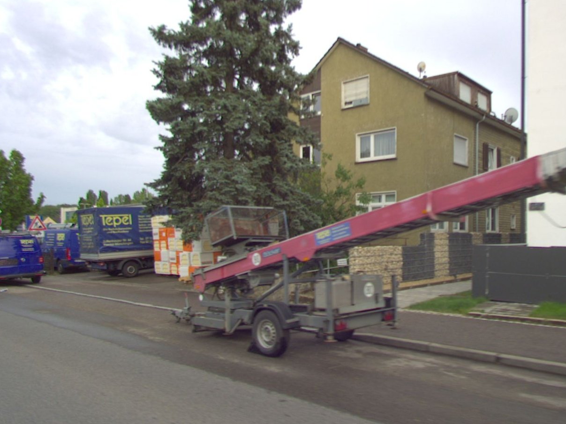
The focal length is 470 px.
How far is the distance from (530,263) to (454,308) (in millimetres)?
1723

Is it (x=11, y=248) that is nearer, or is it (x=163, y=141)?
(x=163, y=141)

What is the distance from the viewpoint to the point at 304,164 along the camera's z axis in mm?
15652

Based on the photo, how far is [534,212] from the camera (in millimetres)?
29817

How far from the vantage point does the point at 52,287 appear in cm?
1955

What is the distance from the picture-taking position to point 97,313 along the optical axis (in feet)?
38.7

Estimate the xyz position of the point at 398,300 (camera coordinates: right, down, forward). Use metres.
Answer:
(1.68, 1.24, 6.60)

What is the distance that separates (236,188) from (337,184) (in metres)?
10.2

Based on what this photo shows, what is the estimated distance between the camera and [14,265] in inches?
764

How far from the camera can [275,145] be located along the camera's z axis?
1525cm

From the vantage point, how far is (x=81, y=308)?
41.5ft

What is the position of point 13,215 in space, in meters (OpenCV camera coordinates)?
(-22.49, 0.34, 41.99)

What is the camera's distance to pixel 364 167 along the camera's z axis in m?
21.8

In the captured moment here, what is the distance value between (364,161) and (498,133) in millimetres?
9278

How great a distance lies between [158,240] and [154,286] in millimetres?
3011

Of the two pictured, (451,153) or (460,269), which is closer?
(460,269)

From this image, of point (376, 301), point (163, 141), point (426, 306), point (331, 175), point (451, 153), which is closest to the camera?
point (376, 301)

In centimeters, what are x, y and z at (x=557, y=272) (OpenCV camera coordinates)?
(522, 110, 836)

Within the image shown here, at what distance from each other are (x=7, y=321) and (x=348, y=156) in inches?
623

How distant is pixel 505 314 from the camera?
805cm

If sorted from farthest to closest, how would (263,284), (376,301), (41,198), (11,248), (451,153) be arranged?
(41,198) > (451,153) > (11,248) > (263,284) > (376,301)

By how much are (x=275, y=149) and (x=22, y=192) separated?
108 feet

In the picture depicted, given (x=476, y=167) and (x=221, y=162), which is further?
(x=476, y=167)
